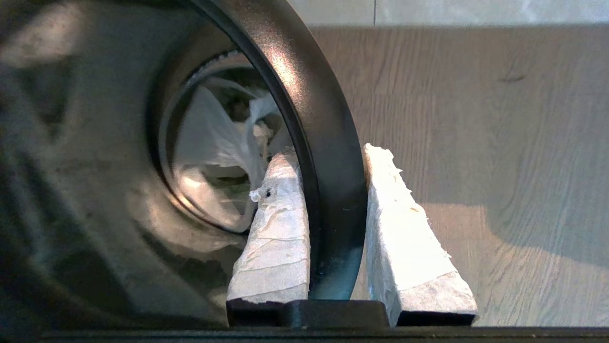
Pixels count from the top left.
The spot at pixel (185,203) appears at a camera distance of 24.1 cm.
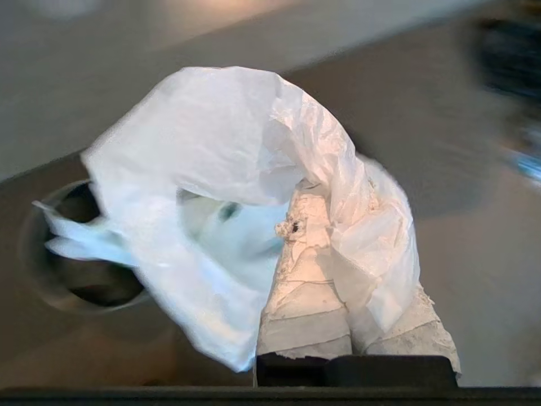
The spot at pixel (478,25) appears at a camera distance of 90.7 cm.
